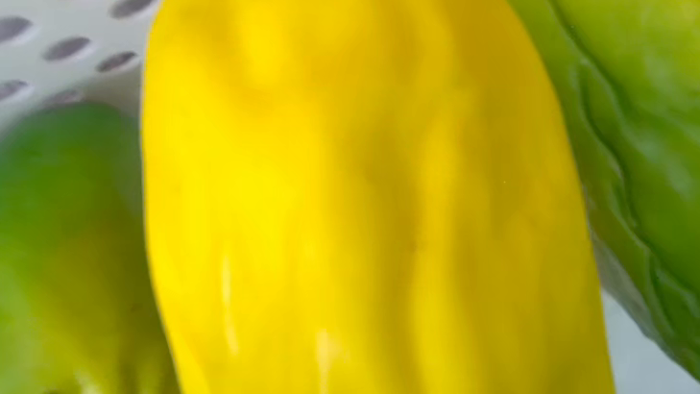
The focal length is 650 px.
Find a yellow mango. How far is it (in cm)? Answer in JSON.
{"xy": [376, 278], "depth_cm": 6.2}
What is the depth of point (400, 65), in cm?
6.7
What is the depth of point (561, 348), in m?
0.070
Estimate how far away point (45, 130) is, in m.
0.123
